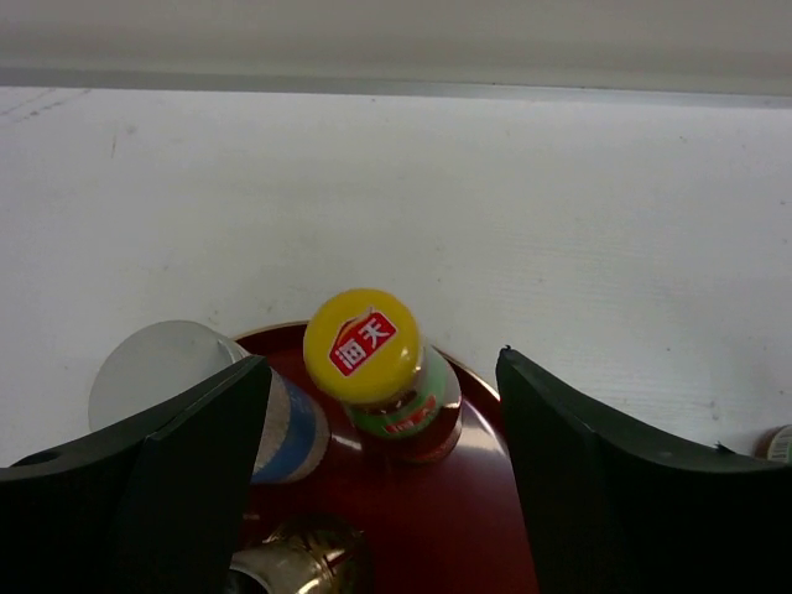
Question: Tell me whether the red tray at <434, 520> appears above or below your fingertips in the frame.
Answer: Below.

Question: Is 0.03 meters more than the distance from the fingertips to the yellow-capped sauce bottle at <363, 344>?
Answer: Yes.

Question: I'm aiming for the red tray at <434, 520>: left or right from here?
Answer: Right.

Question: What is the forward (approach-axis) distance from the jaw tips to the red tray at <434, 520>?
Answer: 0.2 inches.

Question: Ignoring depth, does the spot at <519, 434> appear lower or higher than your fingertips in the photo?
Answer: Lower.

